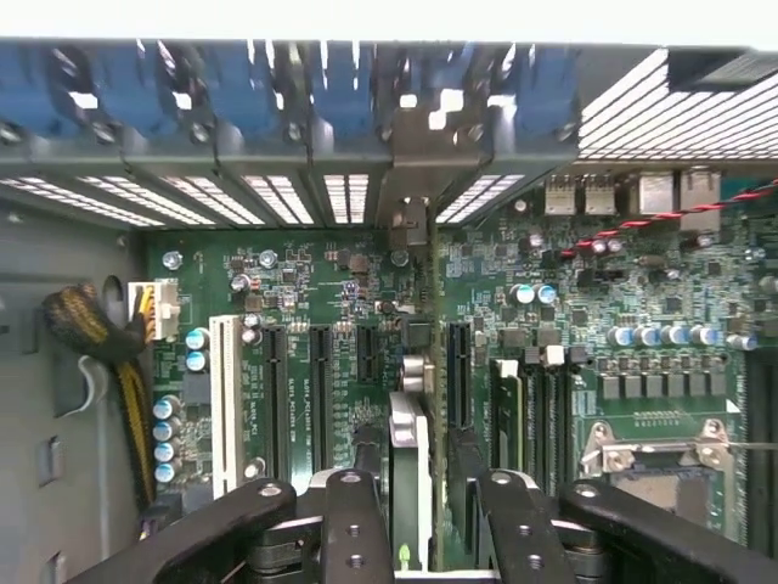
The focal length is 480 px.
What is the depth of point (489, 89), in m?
0.11
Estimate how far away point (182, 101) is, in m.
0.10
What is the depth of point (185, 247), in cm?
21.2
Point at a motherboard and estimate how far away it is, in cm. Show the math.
Position in the image: (585, 347)
Opposite edges: (154, 393), (744, 370)
Size in the image = √((744 − 154)² + (393 − 370)²) = 590 px
Physical size ≈ 27.6 cm
Distance from the camera = focal length × physical size ÷ size in the image = 480 × 27.6 ÷ 590 = 22.5 cm
